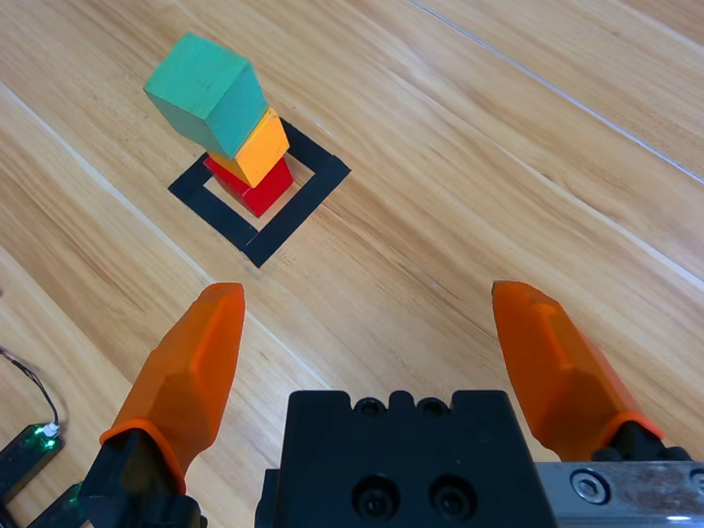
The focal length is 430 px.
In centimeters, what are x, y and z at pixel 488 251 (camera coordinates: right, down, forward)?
(9.8, -1.6, 30.8)

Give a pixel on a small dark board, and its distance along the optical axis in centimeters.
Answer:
[29, 446], 28.4 centimeters

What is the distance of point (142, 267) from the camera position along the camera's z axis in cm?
32.2

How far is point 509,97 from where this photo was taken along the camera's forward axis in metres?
0.337

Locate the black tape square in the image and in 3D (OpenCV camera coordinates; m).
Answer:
(311,188), at (-0.030, -0.064, 0.329)

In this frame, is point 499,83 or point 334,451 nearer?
point 334,451

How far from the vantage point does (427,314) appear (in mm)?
300

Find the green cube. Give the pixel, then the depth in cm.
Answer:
(207,94), 21.2 cm

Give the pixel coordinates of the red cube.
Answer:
(255, 193)

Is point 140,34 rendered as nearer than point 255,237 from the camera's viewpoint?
No

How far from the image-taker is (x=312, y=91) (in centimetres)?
35.1

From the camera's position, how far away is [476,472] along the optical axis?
6.8 centimetres

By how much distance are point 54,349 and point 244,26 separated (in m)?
0.303

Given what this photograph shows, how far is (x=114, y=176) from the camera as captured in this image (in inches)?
13.52

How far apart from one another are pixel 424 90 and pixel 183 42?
0.630 feet

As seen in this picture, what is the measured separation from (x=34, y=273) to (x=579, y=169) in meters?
0.419

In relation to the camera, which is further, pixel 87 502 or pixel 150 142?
pixel 150 142

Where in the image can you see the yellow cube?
(257, 149)

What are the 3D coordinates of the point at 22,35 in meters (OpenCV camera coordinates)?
(-0.297, -0.215, 0.386)

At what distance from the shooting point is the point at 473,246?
31.0 cm

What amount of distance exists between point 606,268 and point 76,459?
0.388 meters

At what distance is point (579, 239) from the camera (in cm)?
30.5
